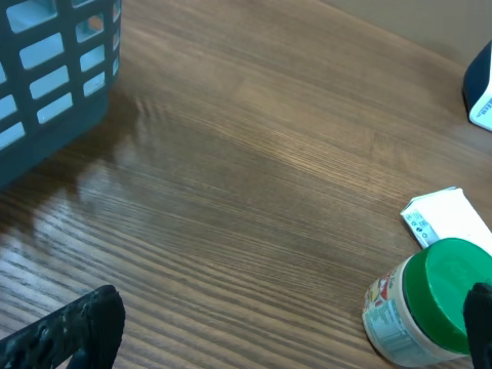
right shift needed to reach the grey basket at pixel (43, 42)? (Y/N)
N
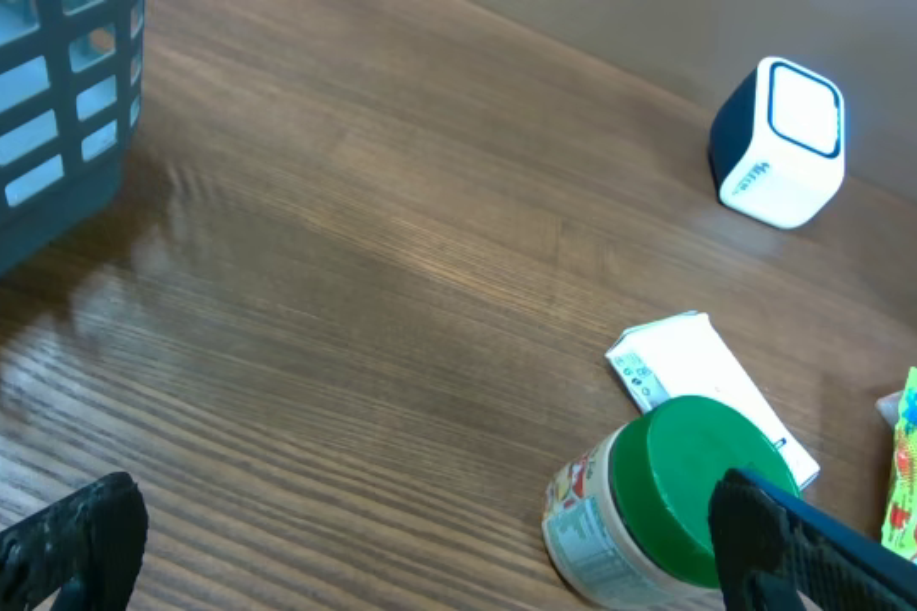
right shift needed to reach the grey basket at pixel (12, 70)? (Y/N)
N
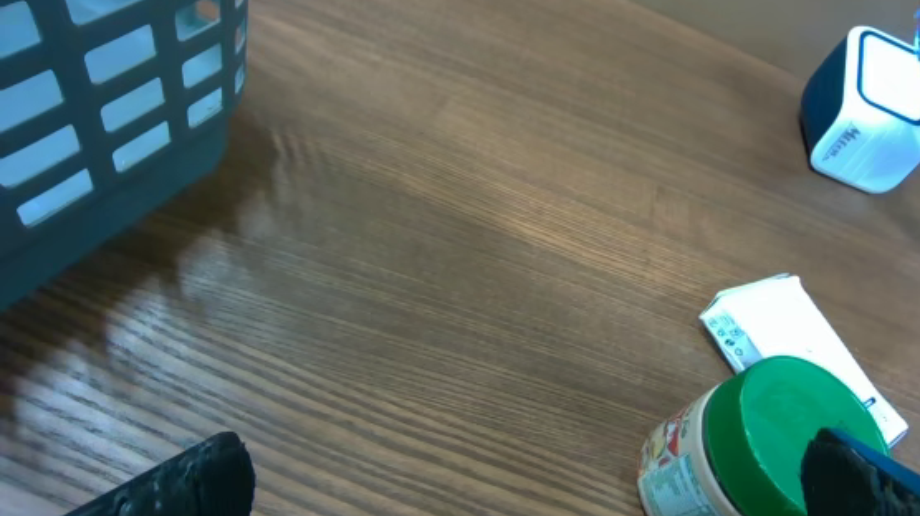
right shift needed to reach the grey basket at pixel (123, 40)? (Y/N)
N
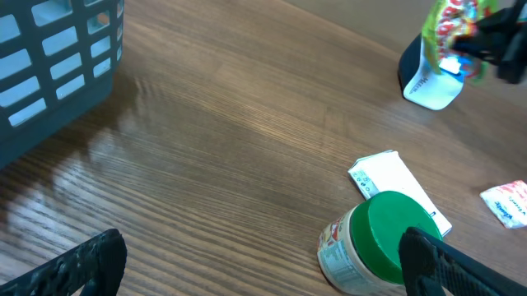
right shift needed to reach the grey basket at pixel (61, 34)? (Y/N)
N
